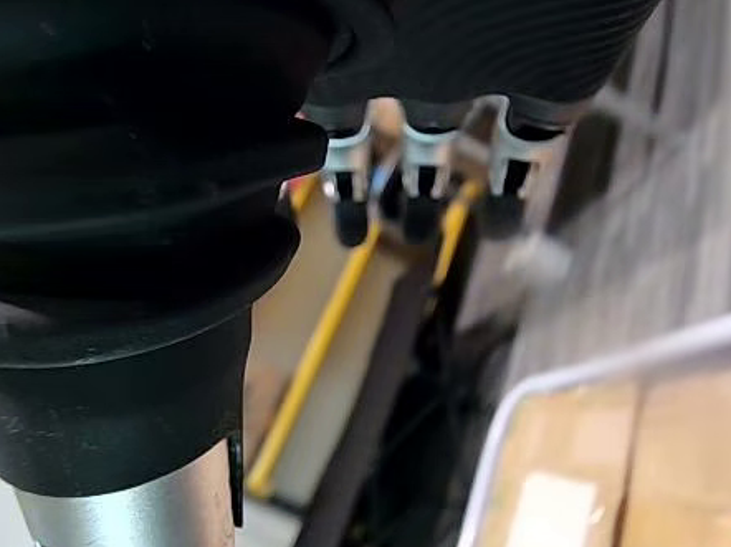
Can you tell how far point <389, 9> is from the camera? 7.0 cm
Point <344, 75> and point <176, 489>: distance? 7.4 cm
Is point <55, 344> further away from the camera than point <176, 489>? no
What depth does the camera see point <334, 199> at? 17.5 cm
